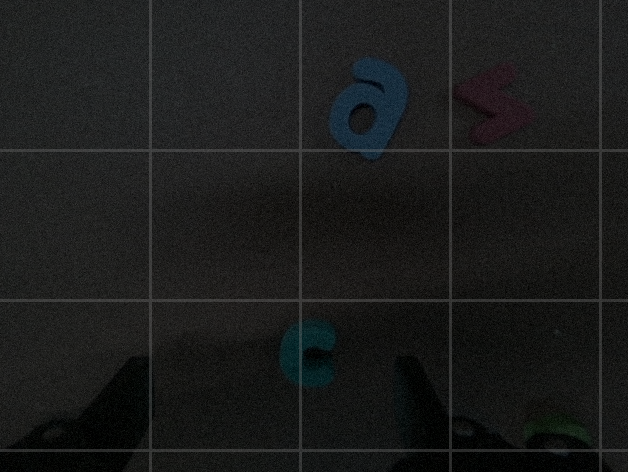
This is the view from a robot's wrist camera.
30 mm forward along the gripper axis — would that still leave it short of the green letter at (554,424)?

no

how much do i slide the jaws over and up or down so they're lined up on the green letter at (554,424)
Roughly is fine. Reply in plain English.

Needs 114 mm to the right and 31 mm down to point at the green letter at (554,424).

